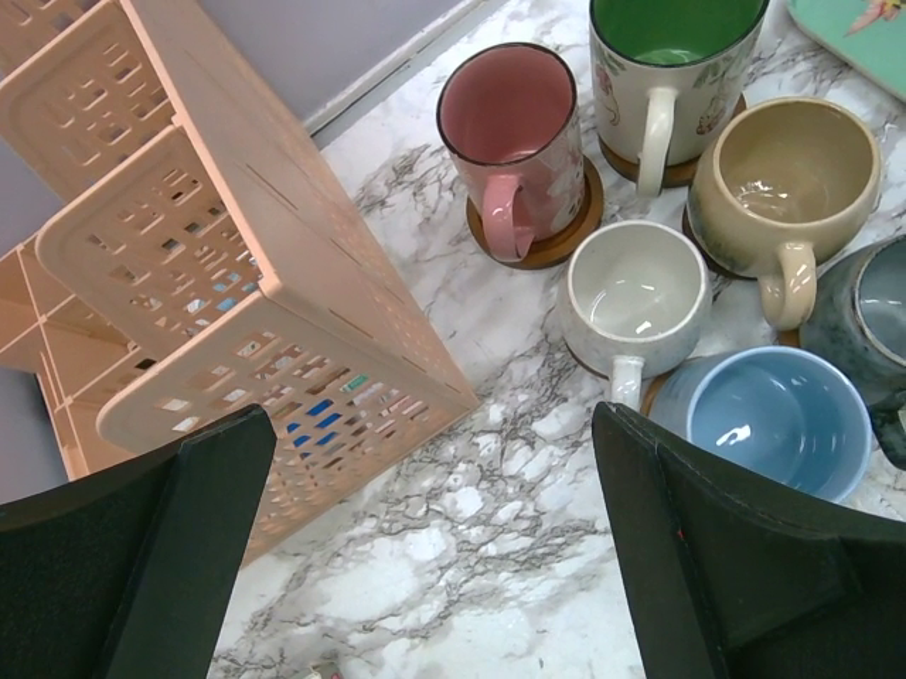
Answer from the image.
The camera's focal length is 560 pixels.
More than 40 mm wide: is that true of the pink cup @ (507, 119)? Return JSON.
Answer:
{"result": true}
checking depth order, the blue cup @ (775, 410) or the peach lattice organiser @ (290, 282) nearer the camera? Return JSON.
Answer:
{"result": "peach lattice organiser"}
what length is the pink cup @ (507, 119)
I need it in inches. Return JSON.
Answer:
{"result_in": 5.3}
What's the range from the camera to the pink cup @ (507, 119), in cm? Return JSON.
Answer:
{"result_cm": 37.4}
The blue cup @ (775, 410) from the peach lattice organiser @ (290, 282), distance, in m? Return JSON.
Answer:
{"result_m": 0.323}
